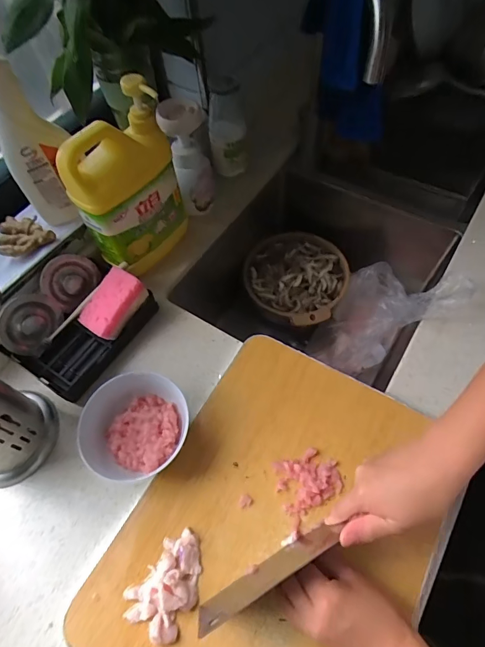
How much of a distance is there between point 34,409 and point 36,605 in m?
0.210

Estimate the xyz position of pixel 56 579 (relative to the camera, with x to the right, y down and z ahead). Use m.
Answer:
(-0.201, 0.277, 0.423)

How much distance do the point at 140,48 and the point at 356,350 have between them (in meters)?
0.538

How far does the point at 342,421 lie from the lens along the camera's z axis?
48.0 centimetres

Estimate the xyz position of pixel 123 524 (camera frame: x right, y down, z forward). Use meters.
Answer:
(-0.132, 0.222, 0.432)

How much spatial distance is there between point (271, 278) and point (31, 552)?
1.878 feet

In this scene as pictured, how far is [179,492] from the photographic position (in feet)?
1.468

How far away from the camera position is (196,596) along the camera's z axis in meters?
0.395

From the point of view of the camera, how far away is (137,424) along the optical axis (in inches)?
18.27

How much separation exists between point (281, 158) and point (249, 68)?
0.578 ft

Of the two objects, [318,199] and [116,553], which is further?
[318,199]

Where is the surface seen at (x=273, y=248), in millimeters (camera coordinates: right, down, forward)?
(66, -158, 826)

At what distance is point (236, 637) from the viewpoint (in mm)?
381

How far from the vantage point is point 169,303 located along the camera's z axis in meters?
0.586

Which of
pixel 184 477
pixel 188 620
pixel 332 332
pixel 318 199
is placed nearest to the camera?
pixel 188 620

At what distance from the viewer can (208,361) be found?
54.4cm

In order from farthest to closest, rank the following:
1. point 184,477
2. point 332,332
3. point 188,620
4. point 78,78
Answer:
1. point 332,332
2. point 78,78
3. point 184,477
4. point 188,620

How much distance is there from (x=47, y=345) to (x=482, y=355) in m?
0.595

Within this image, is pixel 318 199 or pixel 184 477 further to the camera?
pixel 318 199

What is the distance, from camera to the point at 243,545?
42.1cm

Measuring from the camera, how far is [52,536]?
44.4cm

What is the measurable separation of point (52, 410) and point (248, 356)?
271 millimetres
